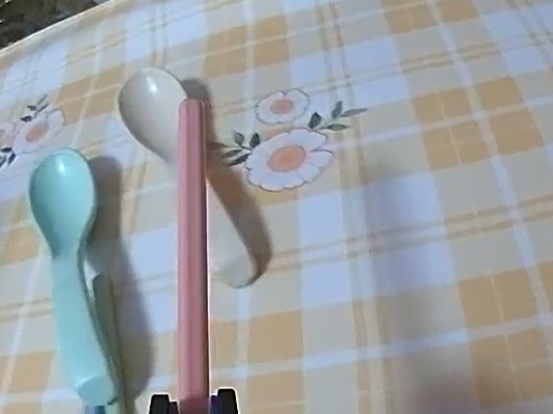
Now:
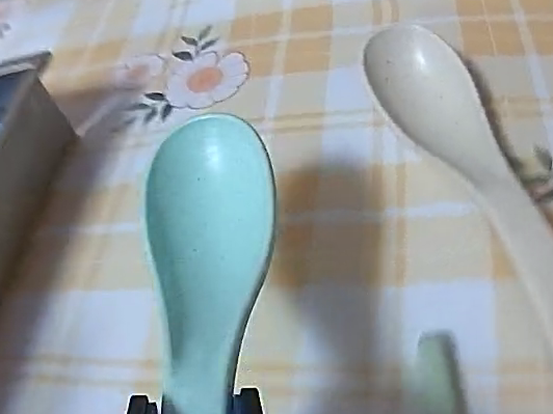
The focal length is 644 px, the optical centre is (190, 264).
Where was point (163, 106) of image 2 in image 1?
[10, 155]
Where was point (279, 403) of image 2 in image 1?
[54, 317]
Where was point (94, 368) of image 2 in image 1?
out of view
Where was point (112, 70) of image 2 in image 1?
out of view
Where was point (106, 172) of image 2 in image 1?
out of view
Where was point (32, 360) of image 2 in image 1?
out of view
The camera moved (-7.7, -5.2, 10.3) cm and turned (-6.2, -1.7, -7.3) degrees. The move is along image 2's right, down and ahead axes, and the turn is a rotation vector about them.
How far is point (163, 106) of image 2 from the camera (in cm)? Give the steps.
Match in image 1: (10, 155)
Lens distortion: too large to triangulate
Estimated depth ≈ 27.1 cm
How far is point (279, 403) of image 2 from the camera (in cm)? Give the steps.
Match in image 1: (54, 317)
Lens distortion: small
Corrected for the turn = (54, 317) rotated by (6.2, 1.7, 7.3) degrees = (73, 231)
Parallax in x = 73 - 279 = -206 px
Pixels from centre = 73 - 190 = -117 px
Depth = (focal length · move right - pixels from centre · move ahead) / parallax = (644 · (-7.7) - (-117) · 10.3) / (-206) = (-4958.8 - (-1205.1)) / (-206) = -3753.7 / (-206) = 18.2 cm
